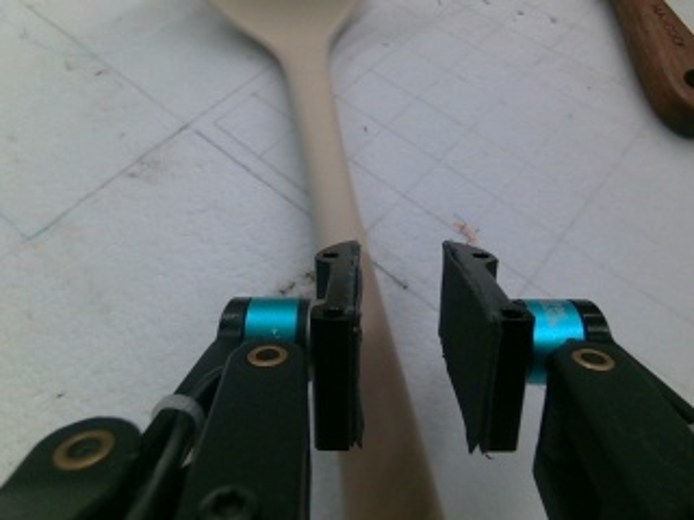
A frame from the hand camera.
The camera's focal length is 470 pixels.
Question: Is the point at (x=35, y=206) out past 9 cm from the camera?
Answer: Yep.

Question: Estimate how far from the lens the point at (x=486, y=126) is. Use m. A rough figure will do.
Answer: Around 0.17 m.

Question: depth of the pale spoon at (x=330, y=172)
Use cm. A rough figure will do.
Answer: Around 16 cm.

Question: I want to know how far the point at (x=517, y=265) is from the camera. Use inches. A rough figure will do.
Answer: Around 6 in.

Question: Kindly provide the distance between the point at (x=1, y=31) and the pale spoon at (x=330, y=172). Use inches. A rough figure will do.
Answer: Around 6 in.

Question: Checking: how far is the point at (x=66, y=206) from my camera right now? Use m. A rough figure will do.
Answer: Around 0.15 m.

